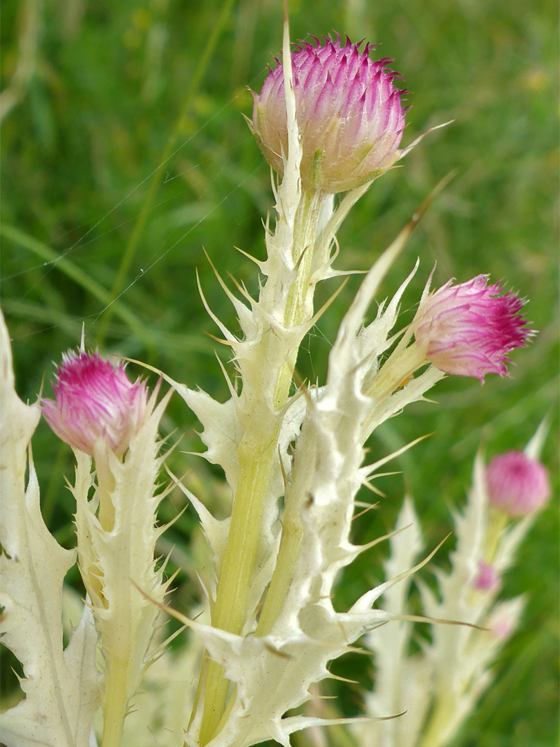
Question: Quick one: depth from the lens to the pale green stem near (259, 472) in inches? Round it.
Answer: Approx. 6 inches.

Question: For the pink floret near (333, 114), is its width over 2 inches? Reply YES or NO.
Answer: NO.

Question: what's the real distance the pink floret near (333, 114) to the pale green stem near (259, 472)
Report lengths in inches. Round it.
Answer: Approx. 2 inches.

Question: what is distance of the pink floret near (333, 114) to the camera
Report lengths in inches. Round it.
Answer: Approx. 5 inches.

